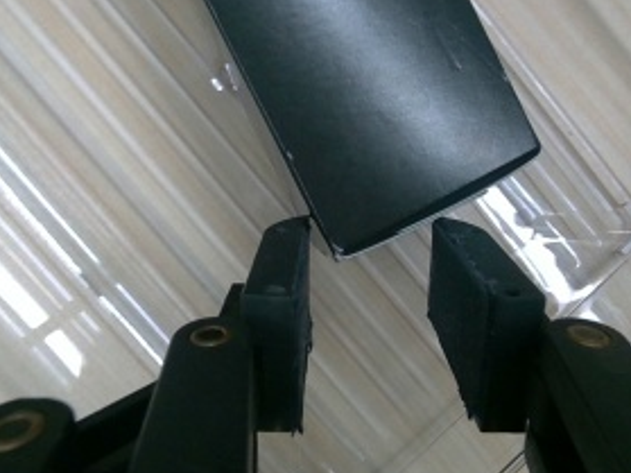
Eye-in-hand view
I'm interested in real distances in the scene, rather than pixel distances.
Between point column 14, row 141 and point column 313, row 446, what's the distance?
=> 13 centimeters.
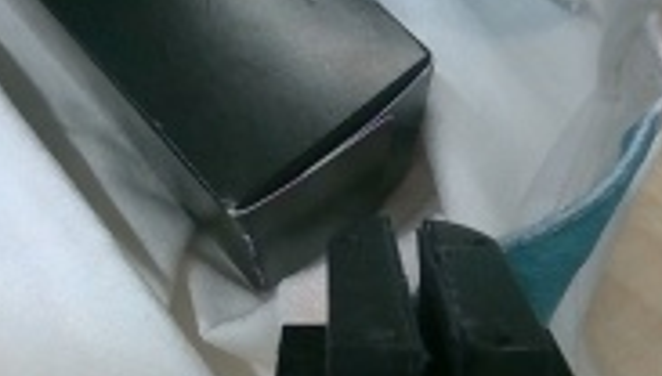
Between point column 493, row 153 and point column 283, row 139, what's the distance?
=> 5 centimeters.
